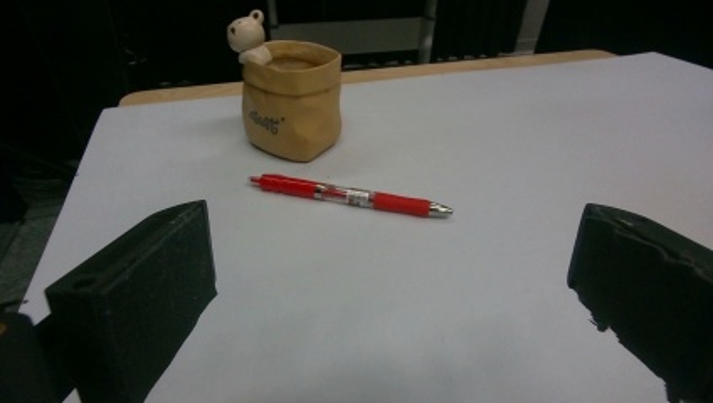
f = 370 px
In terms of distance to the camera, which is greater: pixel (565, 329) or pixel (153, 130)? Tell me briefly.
The farther one is pixel (153, 130).
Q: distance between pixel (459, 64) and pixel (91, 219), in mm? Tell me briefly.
They're about 539mm apart.
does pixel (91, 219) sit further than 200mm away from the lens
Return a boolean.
true
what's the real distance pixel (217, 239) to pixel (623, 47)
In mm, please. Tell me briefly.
Around 1418mm, point to point.
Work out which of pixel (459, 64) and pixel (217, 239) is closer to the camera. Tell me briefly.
That would be pixel (217, 239).
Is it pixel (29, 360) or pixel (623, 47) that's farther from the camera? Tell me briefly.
Pixel (623, 47) is further away.
